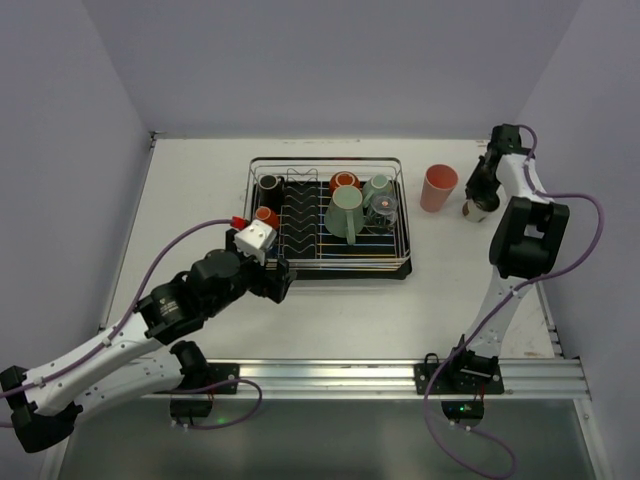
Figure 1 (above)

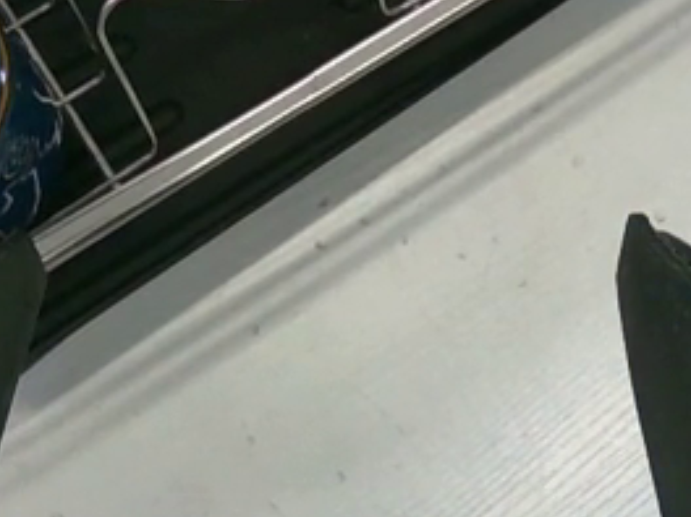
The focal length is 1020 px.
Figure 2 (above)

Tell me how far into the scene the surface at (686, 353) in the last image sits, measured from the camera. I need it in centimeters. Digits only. 11.9
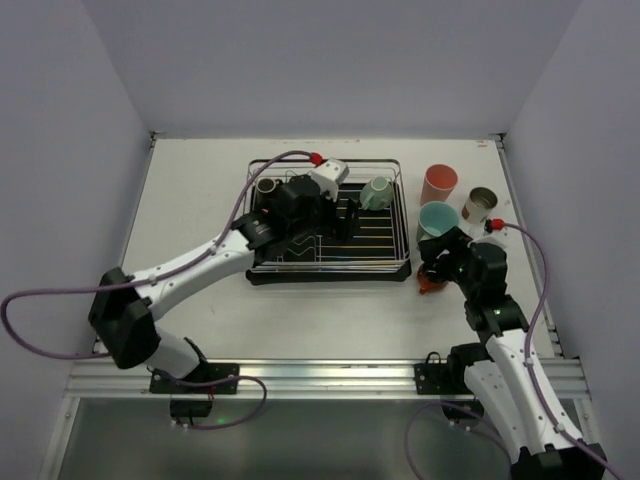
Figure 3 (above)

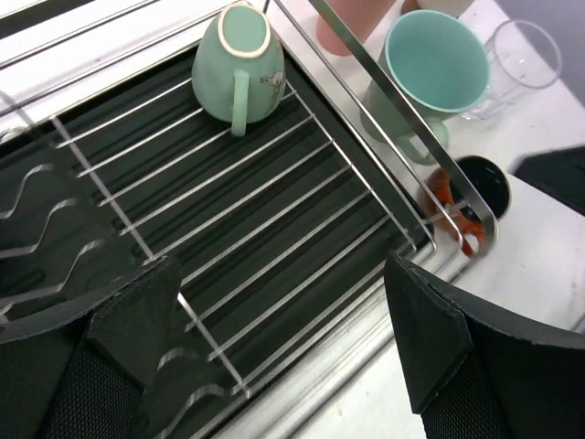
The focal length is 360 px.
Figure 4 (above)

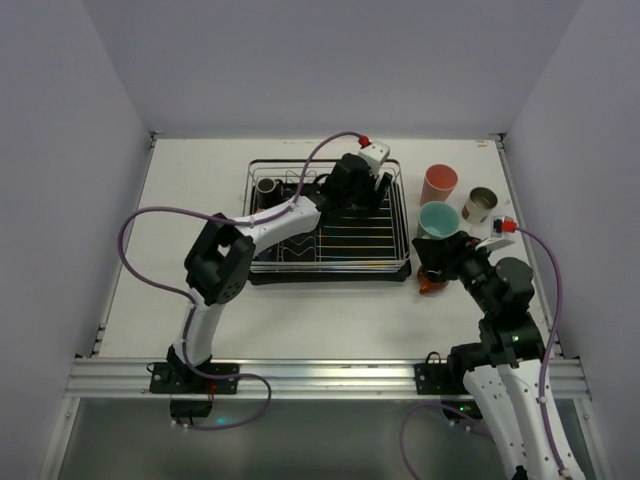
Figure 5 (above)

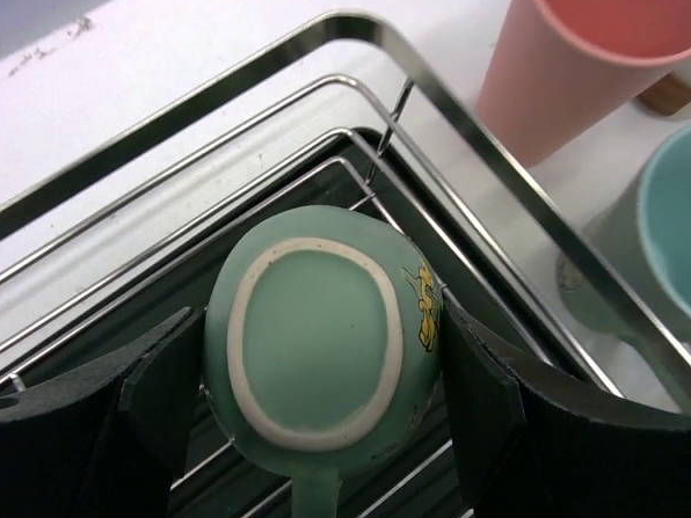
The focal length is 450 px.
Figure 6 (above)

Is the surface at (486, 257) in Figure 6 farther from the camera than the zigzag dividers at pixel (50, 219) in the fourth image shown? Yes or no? no
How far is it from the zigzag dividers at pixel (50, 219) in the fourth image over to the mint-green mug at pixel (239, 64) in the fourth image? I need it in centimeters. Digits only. 20.8
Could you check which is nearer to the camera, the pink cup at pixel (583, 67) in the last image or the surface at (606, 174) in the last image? pink cup at pixel (583, 67) in the last image
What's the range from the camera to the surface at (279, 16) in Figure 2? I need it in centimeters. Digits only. 34.6
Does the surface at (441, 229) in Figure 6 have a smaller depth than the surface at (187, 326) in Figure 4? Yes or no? yes
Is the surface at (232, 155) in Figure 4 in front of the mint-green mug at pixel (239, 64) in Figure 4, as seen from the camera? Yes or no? no
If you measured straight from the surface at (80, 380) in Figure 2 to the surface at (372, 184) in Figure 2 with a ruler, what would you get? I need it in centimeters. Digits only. 12.0
